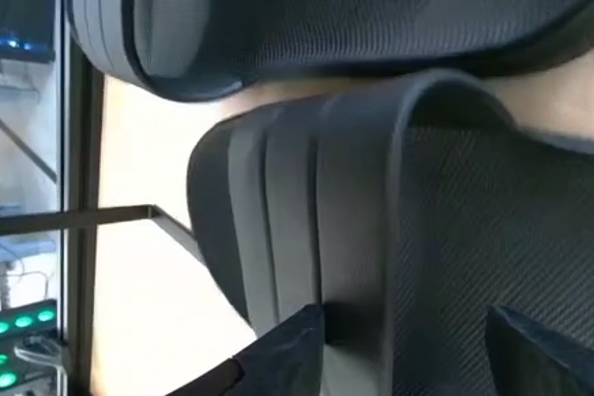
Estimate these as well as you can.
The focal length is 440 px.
Q1. wrist camera vertical offset from the gripper axis to the black slide located at [191, 48]
In cm, please. Digits only. Use signs: + is up.
A1. 7.0

Q2. What left-right shift would put the TCP in line with the black slide located at [191, 48] in cm? Digits only. Positive means right.
A2. -7.3

Q3. Along the gripper's pointing direction, would the black slide located at [191, 48] lie beyond a 4 cm advance?
A3. yes

